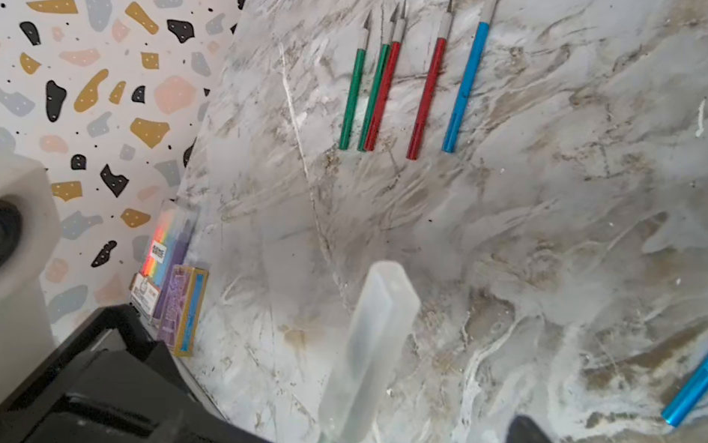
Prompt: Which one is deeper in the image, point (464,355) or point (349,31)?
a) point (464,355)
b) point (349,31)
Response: b

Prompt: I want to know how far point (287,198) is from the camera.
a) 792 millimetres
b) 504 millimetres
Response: b

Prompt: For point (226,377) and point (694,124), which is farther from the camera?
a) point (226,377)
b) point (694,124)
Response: a

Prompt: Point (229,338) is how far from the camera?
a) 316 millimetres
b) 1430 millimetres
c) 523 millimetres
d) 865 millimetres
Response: c

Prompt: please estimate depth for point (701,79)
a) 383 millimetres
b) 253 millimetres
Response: b

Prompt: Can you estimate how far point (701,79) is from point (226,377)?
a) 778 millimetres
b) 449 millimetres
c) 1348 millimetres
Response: b

